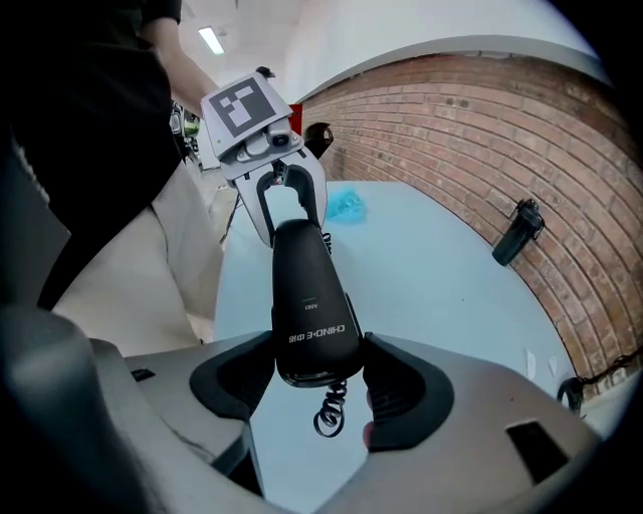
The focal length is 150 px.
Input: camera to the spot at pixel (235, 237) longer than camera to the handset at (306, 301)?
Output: Yes.
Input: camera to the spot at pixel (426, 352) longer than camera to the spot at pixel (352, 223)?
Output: No.
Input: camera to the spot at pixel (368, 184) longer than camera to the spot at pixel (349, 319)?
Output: Yes.
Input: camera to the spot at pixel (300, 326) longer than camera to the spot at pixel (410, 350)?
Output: Yes.
